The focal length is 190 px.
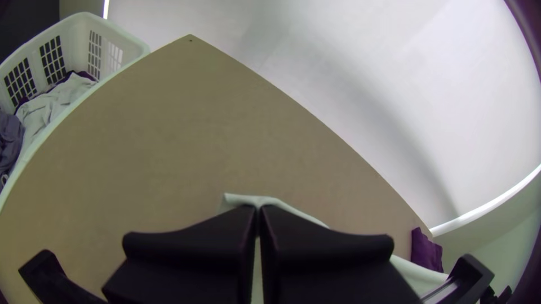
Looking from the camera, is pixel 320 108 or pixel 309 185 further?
pixel 320 108

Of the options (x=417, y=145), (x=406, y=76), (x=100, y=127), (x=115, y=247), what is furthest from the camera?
(x=417, y=145)

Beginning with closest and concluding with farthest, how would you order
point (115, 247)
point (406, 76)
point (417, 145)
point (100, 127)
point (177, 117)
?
1. point (115, 247)
2. point (100, 127)
3. point (177, 117)
4. point (406, 76)
5. point (417, 145)

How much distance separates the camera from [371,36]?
11.86 inches

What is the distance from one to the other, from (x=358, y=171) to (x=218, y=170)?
1.121 feet

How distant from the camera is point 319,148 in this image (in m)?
0.39

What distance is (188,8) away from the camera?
14.23 inches

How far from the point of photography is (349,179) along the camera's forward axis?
0.40 meters

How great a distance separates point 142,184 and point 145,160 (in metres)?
0.03

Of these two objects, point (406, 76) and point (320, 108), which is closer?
point (406, 76)

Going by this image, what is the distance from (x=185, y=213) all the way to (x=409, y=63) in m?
0.52

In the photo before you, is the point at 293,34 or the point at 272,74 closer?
the point at 293,34

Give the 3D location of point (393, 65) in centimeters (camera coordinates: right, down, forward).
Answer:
(31.0, -20.5, 32.5)

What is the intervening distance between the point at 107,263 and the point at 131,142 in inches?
6.16

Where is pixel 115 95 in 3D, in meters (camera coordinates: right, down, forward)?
(-0.217, -0.092, 0.231)

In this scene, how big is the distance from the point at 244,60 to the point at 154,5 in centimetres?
32.1

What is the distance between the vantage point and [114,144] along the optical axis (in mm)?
204

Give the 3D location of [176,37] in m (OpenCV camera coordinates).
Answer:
(-0.224, -0.328, 0.432)

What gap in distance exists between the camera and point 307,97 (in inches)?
18.59

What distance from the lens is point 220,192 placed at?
0.816 feet

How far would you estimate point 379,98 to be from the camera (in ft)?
1.31

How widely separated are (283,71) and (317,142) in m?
0.19

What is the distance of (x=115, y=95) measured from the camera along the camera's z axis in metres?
0.23
